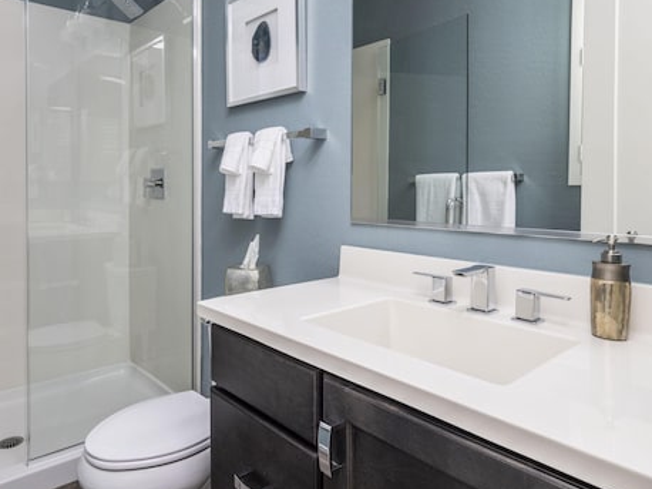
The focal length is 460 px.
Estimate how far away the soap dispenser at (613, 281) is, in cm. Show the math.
Edge pixels: (610, 235), (610, 340)
Actual size ~ 18.1 cm
Size in pixels = 340 - 235 = 105 px
Depth = focal length * actual size / size in pixels = 460 * 18.1 / 105 = 79.3 cm
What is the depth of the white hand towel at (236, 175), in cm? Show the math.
Edge pixels: (235, 132), (237, 218)
Actual size ~ 31.2 cm
Size in pixels = sqrt((237 - 235)**2 + (218 - 132)**2) = 86 px
Depth = focal length * actual size / size in pixels = 460 * 31.2 / 86 = 166.9 cm
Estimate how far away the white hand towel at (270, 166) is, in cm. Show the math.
Edge pixels: (272, 126), (272, 218)
Actual size ~ 30.9 cm
Size in pixels = 218 - 126 = 92 px
Depth = focal length * actual size / size in pixels = 460 * 30.9 / 92 = 154.5 cm
